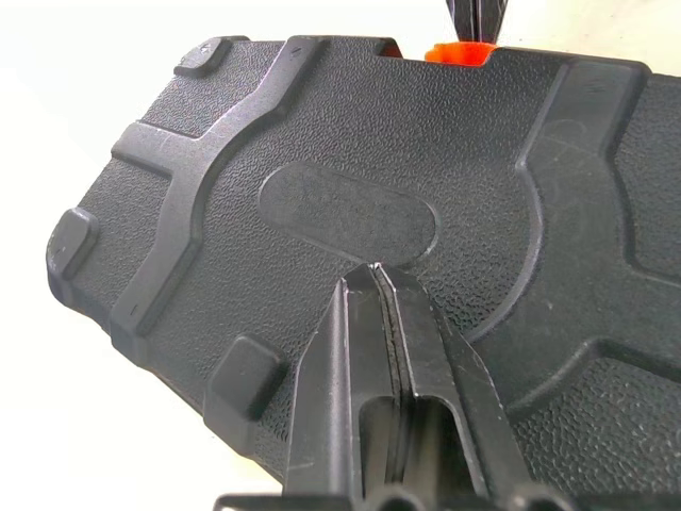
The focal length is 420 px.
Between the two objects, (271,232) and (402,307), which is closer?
(402,307)

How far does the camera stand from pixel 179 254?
142 mm

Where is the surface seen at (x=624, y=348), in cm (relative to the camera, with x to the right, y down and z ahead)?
(5.9, 1.9, 8.6)

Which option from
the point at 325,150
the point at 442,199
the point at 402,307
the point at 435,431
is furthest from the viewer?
the point at 325,150

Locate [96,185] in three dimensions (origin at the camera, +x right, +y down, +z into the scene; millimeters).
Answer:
(-106, -32, 182)

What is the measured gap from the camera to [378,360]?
63 millimetres

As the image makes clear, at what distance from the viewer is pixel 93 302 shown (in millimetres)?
152

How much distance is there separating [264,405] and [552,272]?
3.11 inches

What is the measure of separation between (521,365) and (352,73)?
106mm

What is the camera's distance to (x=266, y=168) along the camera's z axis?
0.472ft

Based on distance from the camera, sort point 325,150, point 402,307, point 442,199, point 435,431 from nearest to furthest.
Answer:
point 435,431, point 402,307, point 442,199, point 325,150

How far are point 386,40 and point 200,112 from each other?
72 millimetres

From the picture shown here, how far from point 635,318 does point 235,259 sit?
0.350ft

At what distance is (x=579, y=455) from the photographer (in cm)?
8.2

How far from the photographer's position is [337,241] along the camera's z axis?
12.1 cm

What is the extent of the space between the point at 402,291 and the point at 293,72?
9.4 centimetres

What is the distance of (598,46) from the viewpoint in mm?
181

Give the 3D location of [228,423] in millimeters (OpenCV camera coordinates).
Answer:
(-31, 45, 115)

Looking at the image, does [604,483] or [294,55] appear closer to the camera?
[604,483]

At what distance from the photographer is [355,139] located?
0.134 meters

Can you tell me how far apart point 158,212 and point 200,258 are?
0.026 metres

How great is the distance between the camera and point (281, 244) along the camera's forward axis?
129 mm

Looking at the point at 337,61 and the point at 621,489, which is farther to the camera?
the point at 337,61
